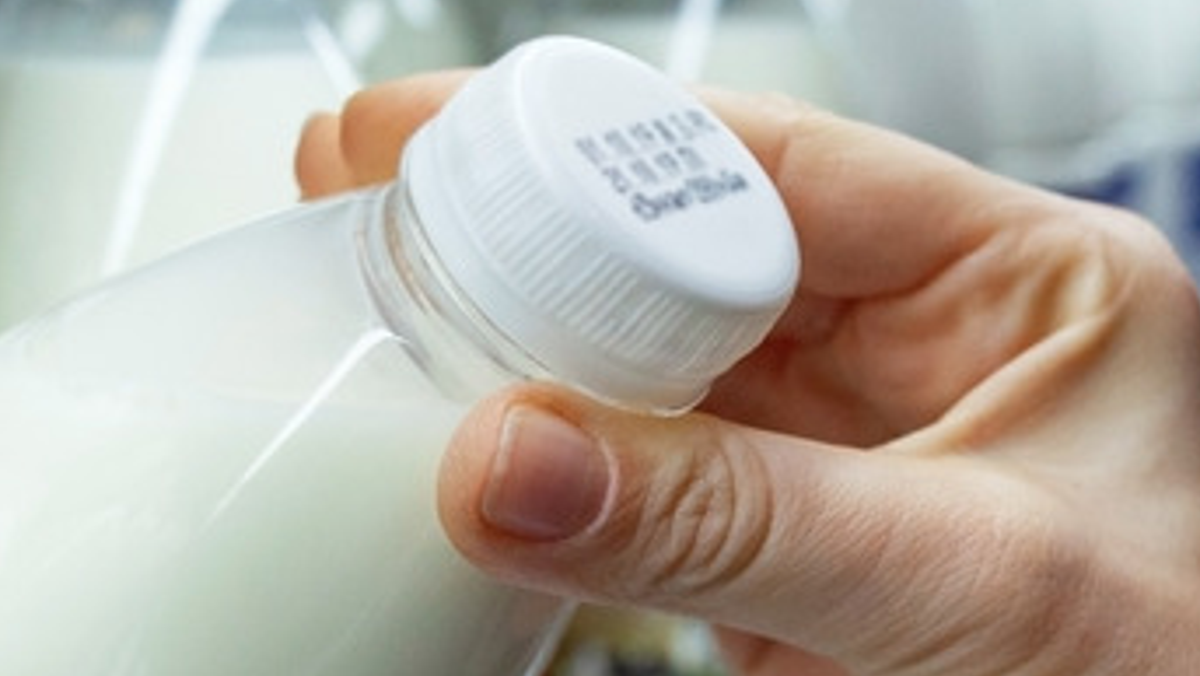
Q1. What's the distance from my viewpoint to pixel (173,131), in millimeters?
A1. Its depth is about 504 millimeters.

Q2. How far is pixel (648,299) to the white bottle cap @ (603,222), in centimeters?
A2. I'd say 1.0 centimeters.

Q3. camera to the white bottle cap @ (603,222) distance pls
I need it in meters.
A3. It's about 0.397 meters away.

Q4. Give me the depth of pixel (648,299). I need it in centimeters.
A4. Somewhere near 40.0 centimeters.

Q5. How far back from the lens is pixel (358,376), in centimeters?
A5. Depth: 42.5 centimeters.

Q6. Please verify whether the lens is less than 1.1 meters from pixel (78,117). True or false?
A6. True

